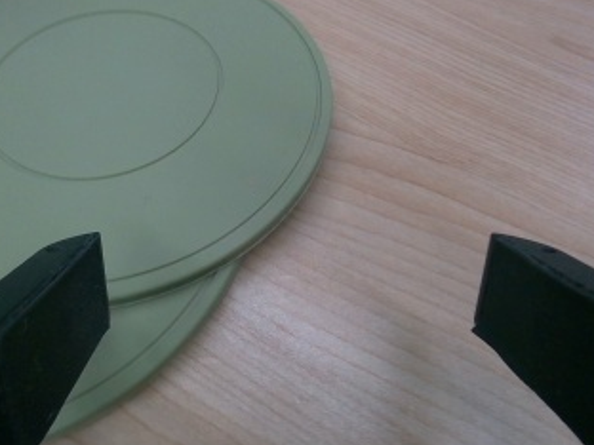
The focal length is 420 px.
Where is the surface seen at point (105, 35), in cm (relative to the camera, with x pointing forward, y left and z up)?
(15.1, 7.3, 7.2)

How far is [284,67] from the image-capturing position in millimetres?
152

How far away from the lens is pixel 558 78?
7.15 inches

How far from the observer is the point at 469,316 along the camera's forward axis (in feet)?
0.425

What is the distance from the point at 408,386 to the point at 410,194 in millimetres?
63

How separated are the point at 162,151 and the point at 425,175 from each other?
0.092 meters

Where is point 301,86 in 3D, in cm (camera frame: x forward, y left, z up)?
(14.9, -0.1, 4.9)

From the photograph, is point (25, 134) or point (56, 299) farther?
point (25, 134)

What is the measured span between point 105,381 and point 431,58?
0.570 ft

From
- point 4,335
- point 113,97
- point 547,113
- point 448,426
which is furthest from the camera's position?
point 547,113

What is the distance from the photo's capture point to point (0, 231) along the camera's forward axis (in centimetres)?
11.3

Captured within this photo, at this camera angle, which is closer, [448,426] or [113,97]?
[448,426]

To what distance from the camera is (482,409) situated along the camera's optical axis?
0.385 feet

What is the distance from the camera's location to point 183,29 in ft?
0.514

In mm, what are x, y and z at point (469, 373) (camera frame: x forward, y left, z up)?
(121, -48, -43)

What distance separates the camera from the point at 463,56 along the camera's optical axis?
0.185m

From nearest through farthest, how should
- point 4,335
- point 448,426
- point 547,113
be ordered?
point 4,335
point 448,426
point 547,113

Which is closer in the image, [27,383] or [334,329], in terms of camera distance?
[27,383]

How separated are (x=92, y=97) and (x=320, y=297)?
103 mm

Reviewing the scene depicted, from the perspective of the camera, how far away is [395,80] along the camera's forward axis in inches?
6.85

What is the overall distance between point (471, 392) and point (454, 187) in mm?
68

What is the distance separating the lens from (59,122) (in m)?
0.131

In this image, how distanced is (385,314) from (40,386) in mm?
94
